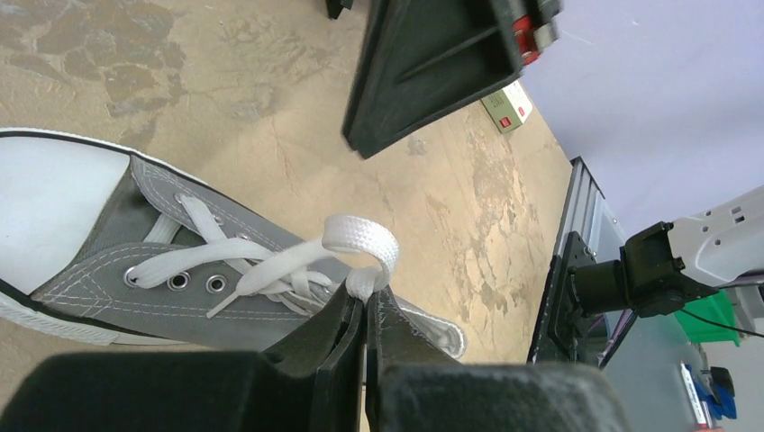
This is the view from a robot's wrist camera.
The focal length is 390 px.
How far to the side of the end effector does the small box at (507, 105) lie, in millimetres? Centering the tool tip on the small box at (507, 105) calls for a sideways translation of 167 millimetres to the right.
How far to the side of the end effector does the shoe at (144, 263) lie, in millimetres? Centering the tool tip on the shoe at (144, 263) calls for a sideways translation of 91 millimetres to the left.
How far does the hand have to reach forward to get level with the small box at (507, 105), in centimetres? For the fingertips to be even with the small box at (507, 105), the arm must advance 37.4 centimetres.
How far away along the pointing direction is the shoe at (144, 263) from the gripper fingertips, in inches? The gripper's remaining advance to be level with the shoe at (144, 263) is 0.4 inches.
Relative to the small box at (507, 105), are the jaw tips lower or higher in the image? The jaw tips are lower in the image.
